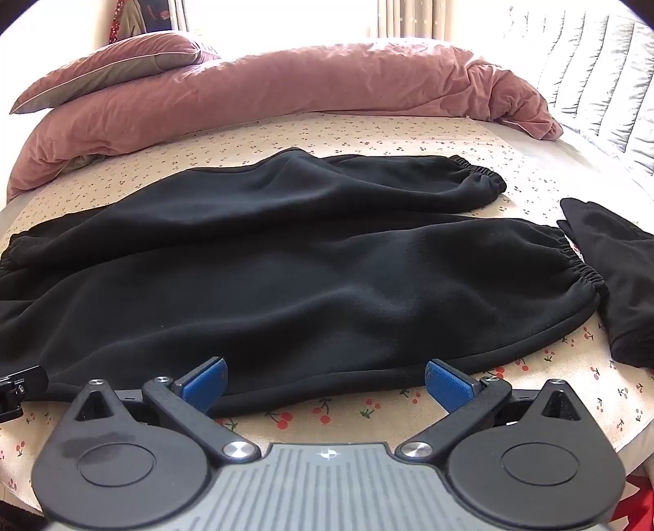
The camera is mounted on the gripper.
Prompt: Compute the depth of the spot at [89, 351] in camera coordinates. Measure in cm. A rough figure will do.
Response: 18 centimeters.

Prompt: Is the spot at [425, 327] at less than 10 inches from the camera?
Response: Yes.

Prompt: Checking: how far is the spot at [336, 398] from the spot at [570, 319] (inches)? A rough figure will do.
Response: 8 inches.

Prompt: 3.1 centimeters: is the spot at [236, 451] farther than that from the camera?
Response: Yes.

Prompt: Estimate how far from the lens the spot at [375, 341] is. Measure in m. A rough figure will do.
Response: 0.18 meters.

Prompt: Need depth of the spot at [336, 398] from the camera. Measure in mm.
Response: 171 millimeters.

